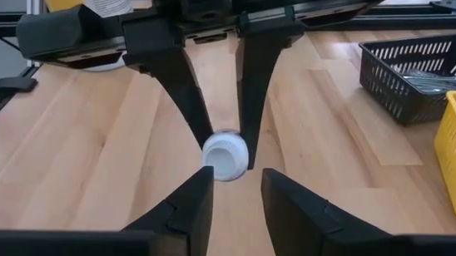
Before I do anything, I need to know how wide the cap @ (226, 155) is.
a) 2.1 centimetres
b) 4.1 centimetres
a
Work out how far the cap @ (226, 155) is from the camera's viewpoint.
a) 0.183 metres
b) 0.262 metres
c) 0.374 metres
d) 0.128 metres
d
